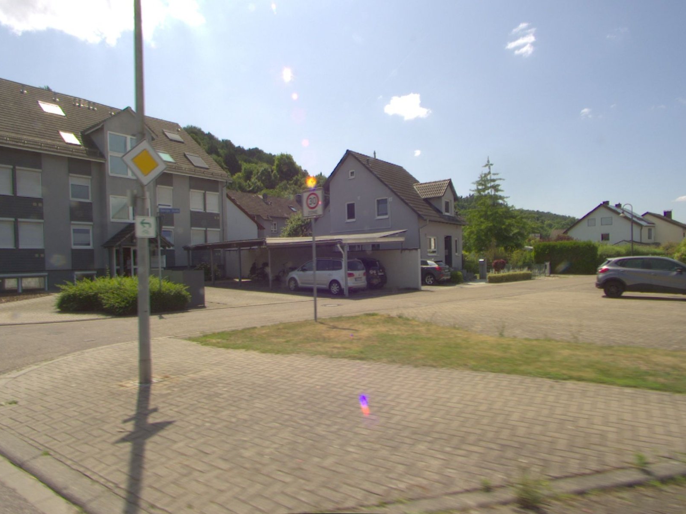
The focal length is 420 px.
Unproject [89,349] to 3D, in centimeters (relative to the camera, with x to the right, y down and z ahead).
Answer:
(-464, 163, 757)

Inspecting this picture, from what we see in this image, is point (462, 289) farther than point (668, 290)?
Yes

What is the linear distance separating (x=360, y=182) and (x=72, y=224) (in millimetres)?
18387

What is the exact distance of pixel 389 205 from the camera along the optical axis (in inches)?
1149

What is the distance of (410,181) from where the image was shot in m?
34.3

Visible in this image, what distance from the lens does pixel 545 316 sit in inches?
455

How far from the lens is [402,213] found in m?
28.6

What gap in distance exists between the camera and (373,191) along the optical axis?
98.2 ft

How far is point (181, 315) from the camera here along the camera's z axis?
494 inches

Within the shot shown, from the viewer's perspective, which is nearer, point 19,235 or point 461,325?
point 461,325

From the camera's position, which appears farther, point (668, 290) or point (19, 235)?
point (19, 235)

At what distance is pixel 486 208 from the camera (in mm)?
47589

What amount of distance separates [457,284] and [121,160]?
2354cm

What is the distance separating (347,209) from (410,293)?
12927mm

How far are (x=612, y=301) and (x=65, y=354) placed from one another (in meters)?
16.7

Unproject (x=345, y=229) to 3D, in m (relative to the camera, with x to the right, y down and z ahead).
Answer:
(0.17, -1.97, 31.47)

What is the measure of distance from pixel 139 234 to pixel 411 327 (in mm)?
22480

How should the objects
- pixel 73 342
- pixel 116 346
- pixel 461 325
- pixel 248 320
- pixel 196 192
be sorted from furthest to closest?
pixel 196 192 → pixel 248 320 → pixel 461 325 → pixel 73 342 → pixel 116 346

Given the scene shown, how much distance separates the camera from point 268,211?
5687 cm

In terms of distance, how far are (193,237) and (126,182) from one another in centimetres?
588

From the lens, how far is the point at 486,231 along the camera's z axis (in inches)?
1843

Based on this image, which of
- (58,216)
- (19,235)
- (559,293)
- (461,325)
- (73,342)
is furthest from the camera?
(58,216)

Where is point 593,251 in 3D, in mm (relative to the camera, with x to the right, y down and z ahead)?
(22297, -506, 38186)
